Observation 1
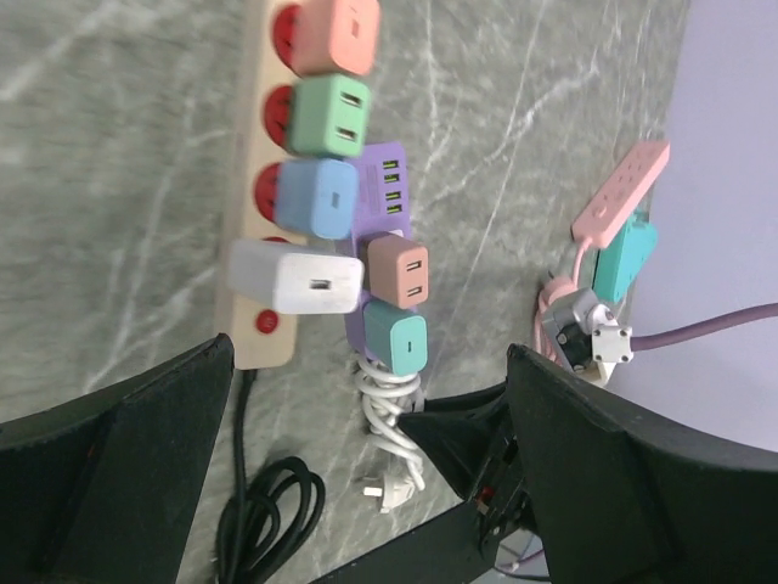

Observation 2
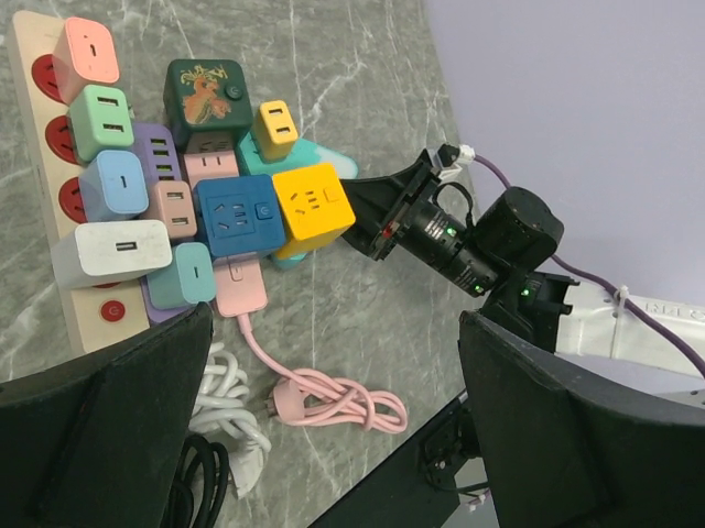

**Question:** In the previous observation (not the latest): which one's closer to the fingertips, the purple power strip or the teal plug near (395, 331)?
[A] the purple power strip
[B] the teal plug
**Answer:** [B]

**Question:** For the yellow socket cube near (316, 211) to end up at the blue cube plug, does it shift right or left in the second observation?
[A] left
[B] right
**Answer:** [A]

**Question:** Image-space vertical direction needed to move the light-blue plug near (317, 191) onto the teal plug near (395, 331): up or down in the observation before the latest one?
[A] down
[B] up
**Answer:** [A]

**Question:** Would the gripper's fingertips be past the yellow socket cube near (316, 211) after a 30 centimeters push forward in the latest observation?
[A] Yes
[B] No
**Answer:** [A]

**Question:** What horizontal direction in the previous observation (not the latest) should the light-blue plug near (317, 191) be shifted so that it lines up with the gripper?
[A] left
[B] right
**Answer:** [B]

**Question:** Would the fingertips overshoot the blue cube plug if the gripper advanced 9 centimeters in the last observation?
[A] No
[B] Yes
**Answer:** [A]

